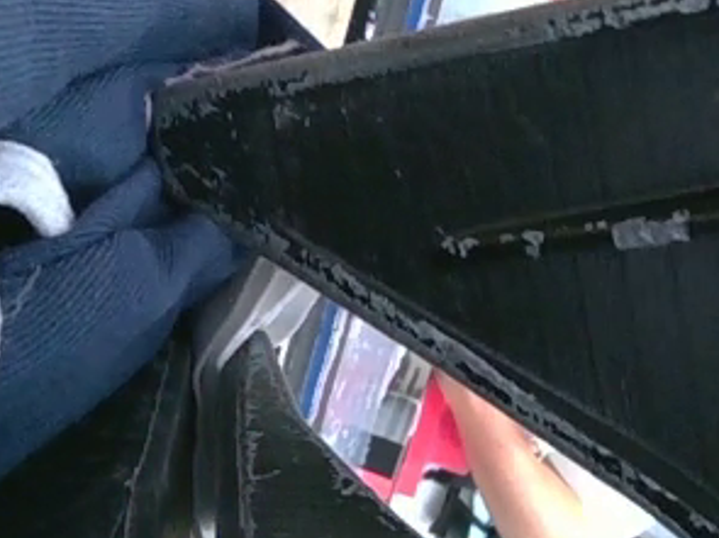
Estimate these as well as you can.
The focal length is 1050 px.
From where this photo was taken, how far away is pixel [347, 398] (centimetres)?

It's 48.9 centimetres away.

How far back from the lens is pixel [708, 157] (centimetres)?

I'd estimate 10.8 centimetres.

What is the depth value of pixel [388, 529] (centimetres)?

I'd say 8.1 centimetres.

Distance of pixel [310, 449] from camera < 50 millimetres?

no

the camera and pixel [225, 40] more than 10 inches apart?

no

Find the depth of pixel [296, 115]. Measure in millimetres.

It's 113 millimetres away.

